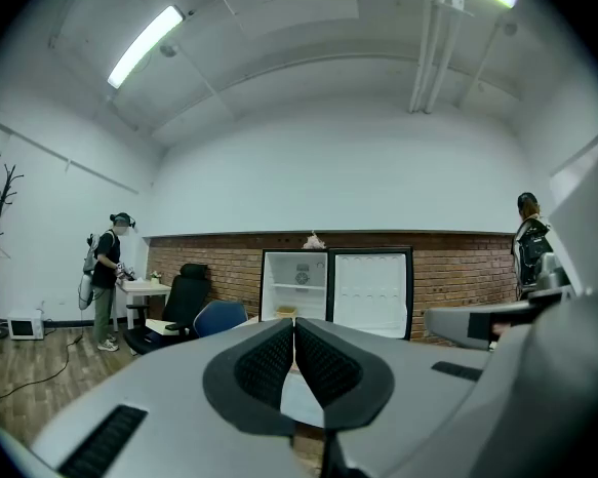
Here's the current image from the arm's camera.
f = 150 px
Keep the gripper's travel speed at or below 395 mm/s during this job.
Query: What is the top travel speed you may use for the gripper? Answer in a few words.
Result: 395 mm/s
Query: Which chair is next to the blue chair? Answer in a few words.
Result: The black office chair
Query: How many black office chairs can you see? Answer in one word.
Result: One
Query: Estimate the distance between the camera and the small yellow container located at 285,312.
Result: 104.3 cm
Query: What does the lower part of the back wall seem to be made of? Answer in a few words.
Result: Brown brick
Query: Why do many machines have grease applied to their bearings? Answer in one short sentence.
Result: Grease reduces friction and wear between the moving parts.
